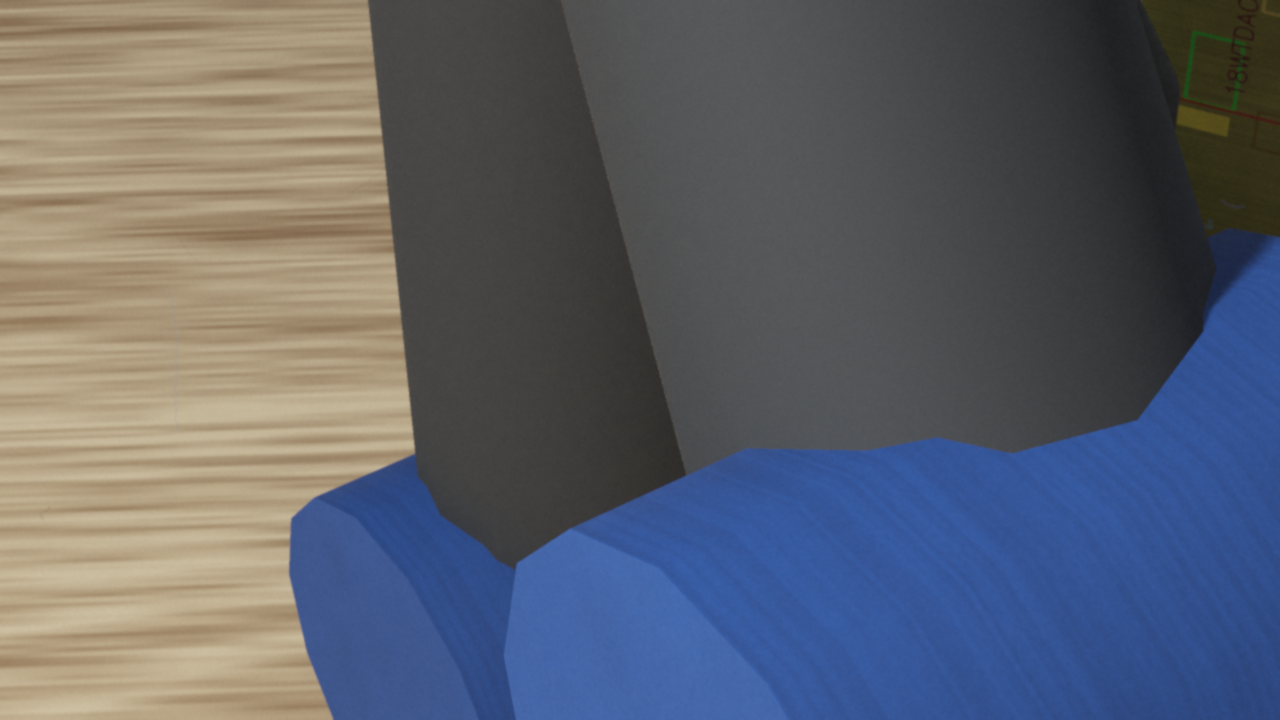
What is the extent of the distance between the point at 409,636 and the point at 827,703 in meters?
0.298

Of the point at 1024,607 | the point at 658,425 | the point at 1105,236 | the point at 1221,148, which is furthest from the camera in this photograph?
the point at 1221,148

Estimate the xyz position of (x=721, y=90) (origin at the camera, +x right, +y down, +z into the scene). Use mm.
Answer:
(10, -33, 375)

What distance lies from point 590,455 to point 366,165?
400 mm

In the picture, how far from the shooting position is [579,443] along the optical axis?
0.590 meters

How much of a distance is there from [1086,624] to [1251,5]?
0.516 metres

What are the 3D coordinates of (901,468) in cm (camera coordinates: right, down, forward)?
(3.1, 1.3, 35.7)

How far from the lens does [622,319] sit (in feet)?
1.878

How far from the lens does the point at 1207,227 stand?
0.883m

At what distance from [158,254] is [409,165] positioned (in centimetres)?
39.0

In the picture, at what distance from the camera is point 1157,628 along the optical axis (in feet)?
1.134

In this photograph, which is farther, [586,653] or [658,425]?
[658,425]

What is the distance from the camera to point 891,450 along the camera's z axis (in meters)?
0.361

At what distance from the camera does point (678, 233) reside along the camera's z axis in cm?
38.1

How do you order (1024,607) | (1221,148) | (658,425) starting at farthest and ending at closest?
(1221,148)
(658,425)
(1024,607)

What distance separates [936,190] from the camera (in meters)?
0.365

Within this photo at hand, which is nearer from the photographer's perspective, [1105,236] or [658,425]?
[1105,236]

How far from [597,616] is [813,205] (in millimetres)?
56

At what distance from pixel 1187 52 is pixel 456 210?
34.6 cm

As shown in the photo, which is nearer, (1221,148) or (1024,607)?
(1024,607)

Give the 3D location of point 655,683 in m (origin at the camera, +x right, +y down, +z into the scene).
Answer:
(0.002, 0.038, 0.358)

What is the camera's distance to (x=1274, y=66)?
2.754ft

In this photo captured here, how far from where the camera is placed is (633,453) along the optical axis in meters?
0.593
